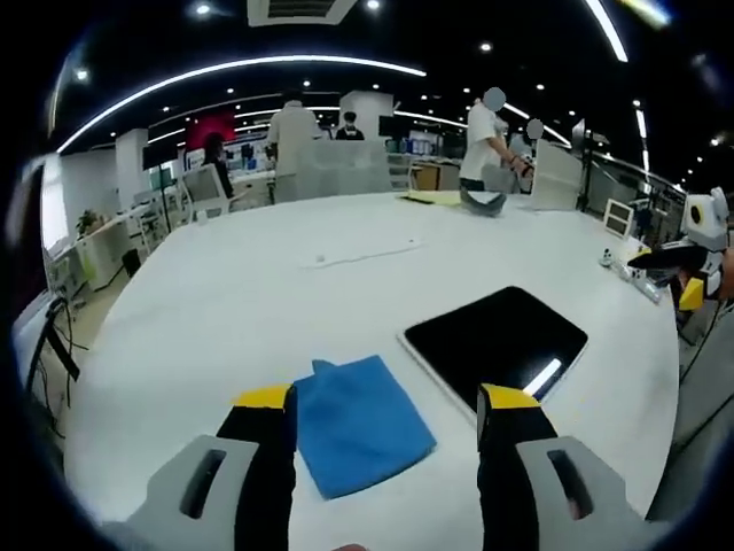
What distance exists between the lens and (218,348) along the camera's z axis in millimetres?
234

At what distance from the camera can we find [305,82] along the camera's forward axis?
3.786 meters

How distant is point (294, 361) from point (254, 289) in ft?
0.556

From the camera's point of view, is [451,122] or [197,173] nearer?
[197,173]

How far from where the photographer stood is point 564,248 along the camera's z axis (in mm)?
551

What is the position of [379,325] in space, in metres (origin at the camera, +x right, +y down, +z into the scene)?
(-0.001, 0.052, 0.283)

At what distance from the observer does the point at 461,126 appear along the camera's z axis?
17.239 ft

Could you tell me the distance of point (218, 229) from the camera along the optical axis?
0.632m

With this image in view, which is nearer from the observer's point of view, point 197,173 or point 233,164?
point 197,173

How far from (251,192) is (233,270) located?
88.52 inches

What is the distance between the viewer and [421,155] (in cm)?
528.9

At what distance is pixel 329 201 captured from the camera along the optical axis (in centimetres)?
86.6

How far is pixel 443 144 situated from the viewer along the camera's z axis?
5283 millimetres

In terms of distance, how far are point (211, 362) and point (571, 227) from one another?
1209mm

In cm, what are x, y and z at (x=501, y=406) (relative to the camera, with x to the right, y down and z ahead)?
(5.0, 5.2, 8.2)

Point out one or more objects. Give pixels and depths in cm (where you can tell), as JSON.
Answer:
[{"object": "white cord", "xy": [367, 255]}, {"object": "mirror", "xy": [496, 340]}, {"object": "blue cleaning cloth", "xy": [358, 423], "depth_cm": 16.2}, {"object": "white table", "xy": [229, 299], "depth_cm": 31.9}]

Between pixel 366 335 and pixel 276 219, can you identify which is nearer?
pixel 366 335

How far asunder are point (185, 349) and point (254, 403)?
0.809 feet
